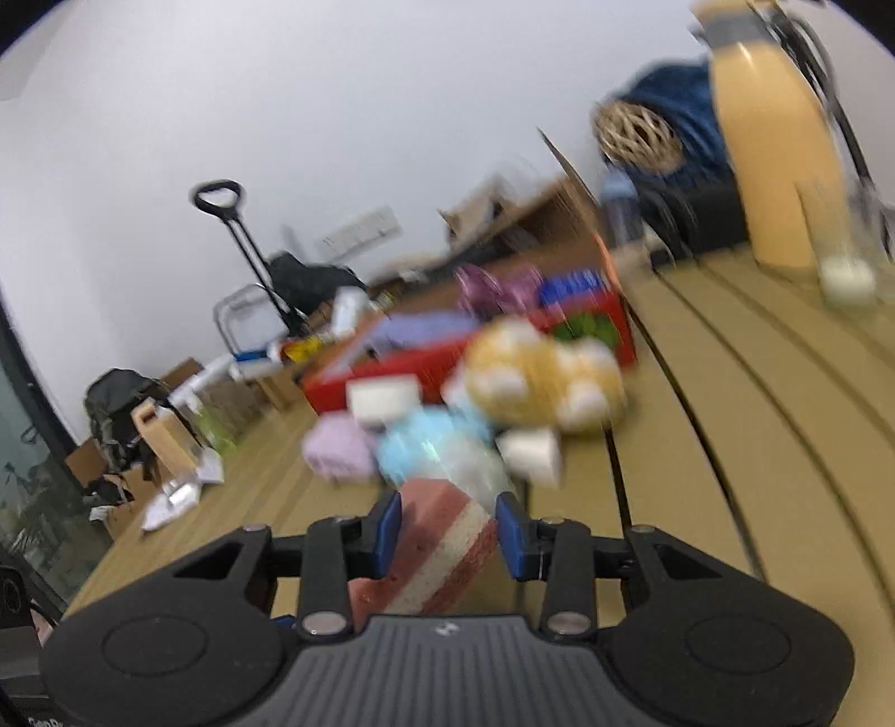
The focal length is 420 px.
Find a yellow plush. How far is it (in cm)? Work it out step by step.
Pixel: (523, 377)
Edges: (464, 367), (622, 382)
Apparent size = √((622 - 464)² + (382 - 367)²) = 159 px
Real size ≈ 10.0 cm
Depth = focal length · real size / apparent size = 420 · 10.0 / 159 = 26.4 cm
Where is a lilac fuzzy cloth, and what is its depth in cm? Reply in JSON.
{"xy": [337, 448], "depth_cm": 34.8}
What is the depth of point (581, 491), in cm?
23.4
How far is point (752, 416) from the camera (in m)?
0.21
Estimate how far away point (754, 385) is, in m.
0.23
